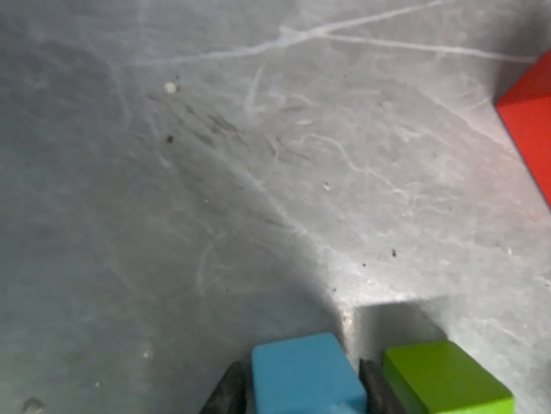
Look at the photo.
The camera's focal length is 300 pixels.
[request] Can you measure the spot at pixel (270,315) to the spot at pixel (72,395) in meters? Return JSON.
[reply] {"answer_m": 0.060}
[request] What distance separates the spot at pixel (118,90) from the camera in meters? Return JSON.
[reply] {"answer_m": 0.084}
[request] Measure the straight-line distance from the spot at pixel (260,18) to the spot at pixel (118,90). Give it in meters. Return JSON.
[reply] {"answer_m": 0.043}
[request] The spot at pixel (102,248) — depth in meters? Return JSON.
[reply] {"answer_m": 0.089}
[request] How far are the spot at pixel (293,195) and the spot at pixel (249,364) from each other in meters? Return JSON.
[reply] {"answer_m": 0.054}
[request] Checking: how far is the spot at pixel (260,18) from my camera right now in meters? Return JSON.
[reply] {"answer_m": 0.085}
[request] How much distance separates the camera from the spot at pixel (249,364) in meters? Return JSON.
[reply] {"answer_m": 0.099}
